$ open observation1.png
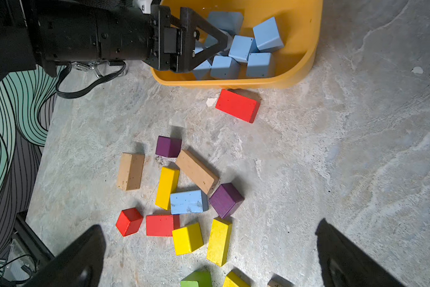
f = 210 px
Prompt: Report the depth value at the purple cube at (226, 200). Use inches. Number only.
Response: 10.8

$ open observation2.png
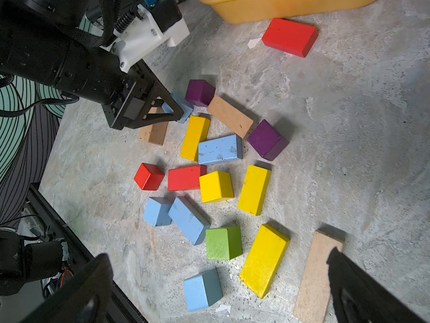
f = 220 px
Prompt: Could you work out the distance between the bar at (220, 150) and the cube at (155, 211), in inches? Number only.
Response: 4.7

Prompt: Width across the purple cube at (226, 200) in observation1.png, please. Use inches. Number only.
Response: 1.5

